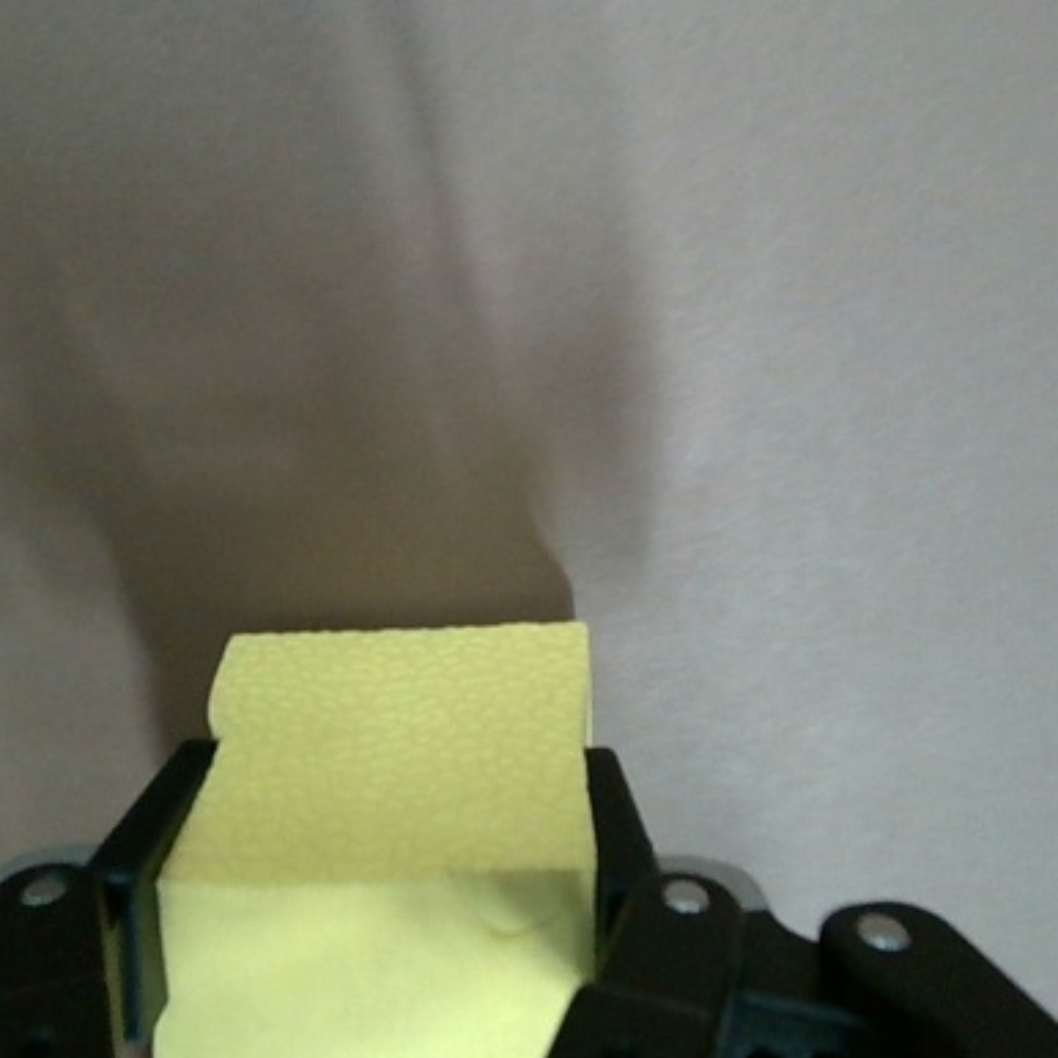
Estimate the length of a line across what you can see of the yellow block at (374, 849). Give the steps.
Real size ≈ 4.8 cm
Edge pixels: (176, 849), (593, 849)
Size in the image = 593 - 176 = 417 px
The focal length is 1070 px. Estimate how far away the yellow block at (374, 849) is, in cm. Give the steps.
Distance from the camera = focal length × real size / size in the image = 1070 × 4.8 / 417 = 12.3 cm
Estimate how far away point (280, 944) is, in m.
0.119
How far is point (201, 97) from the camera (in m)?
0.156
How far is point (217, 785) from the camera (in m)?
0.135
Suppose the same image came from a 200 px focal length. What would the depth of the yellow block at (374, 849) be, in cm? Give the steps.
Distance from the camera = focal length × real size / size in the image = 200 × 4.8 / 417 = 2.3 cm
